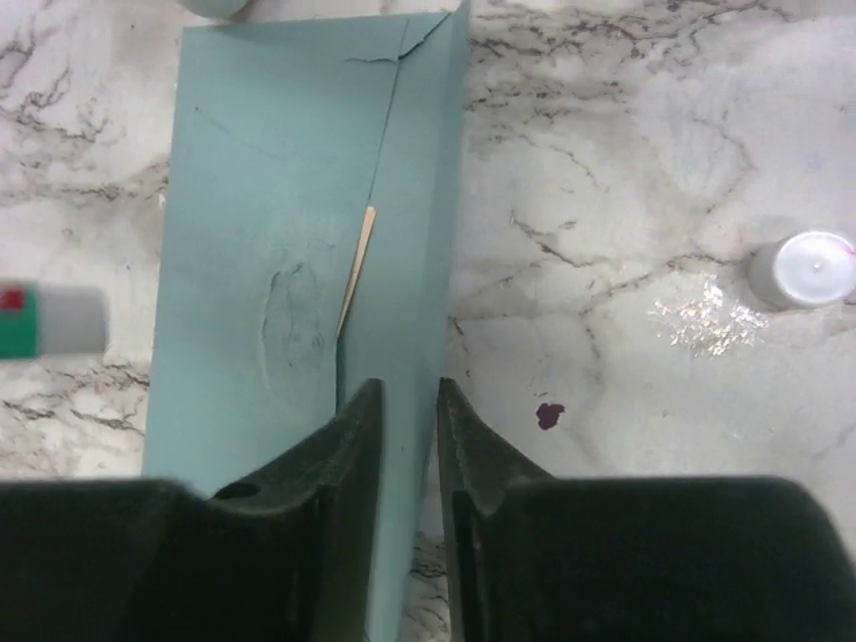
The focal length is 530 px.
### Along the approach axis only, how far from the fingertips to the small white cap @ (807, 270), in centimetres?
1.1 centimetres from the fingertips.

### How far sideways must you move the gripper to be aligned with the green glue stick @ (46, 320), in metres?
0.084 metres to the left, roughly.

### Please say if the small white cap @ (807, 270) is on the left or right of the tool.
My answer: right.

